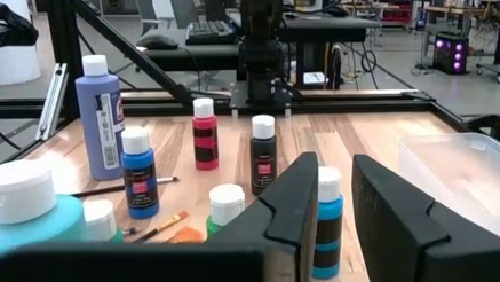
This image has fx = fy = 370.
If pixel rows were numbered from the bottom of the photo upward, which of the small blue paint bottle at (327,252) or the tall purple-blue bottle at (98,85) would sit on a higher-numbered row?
the tall purple-blue bottle
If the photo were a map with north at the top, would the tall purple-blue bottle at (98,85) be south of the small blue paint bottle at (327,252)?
no
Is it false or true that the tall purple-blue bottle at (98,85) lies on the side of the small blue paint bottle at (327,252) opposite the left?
false
